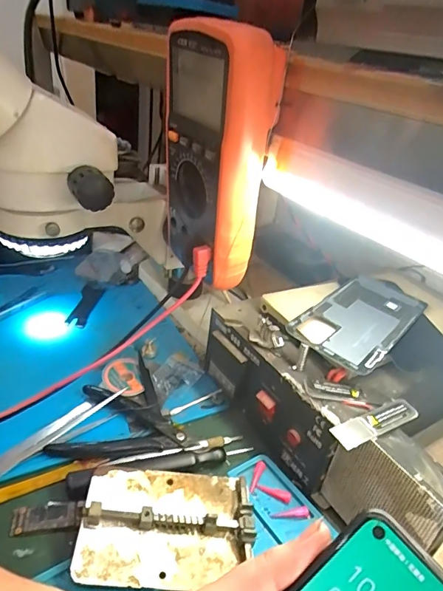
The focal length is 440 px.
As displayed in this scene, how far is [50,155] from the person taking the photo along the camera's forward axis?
357mm

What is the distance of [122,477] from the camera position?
329 millimetres

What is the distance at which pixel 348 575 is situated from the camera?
175 millimetres

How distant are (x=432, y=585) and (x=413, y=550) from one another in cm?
1.2

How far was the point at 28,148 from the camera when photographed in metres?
0.343

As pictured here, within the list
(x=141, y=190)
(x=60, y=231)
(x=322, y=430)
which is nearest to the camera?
(x=322, y=430)

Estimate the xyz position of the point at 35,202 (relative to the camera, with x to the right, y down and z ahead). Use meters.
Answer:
(-0.176, -0.088, 0.418)

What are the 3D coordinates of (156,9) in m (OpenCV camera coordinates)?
(-0.070, -0.307, 0.474)

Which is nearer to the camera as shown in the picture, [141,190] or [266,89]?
[266,89]

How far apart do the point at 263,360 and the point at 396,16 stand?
248 mm

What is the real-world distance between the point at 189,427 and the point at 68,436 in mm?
105

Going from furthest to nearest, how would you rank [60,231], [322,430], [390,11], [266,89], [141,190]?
[141,190] → [60,231] → [322,430] → [266,89] → [390,11]

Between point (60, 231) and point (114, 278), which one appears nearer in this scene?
point (60, 231)

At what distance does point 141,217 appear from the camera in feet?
1.508

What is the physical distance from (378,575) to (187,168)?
0.902 ft

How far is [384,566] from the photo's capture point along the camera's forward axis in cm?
17.4

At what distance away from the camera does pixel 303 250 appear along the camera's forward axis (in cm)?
64.5

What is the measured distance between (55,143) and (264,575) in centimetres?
32.9

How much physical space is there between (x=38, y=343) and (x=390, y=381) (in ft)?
1.163

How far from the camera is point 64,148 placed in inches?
14.22

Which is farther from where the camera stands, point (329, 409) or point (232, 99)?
point (329, 409)

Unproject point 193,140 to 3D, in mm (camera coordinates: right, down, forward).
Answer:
(-19, -108, 307)

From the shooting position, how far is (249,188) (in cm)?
30.7
